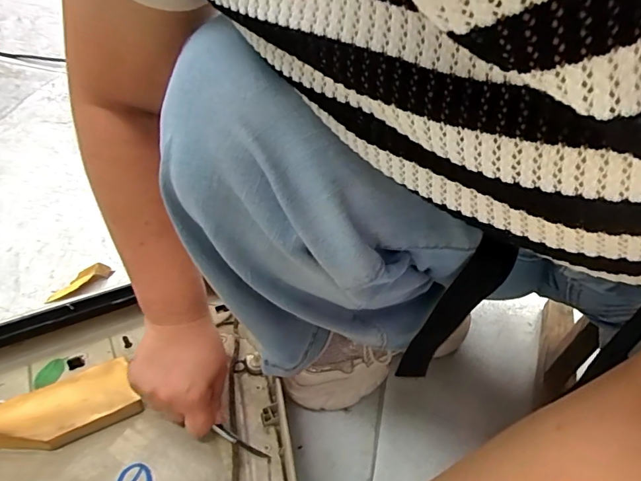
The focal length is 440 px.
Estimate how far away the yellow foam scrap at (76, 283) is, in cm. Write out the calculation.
Endpoints: (45, 301), (112, 269)
Real size ≈ 10.2 cm
Size in pixels = √((112 - 45)² + (301 - 269)²) = 74 px
Depth = focal length · real size / size in pixels = 440 · 10.2 / 74 = 60.6 cm
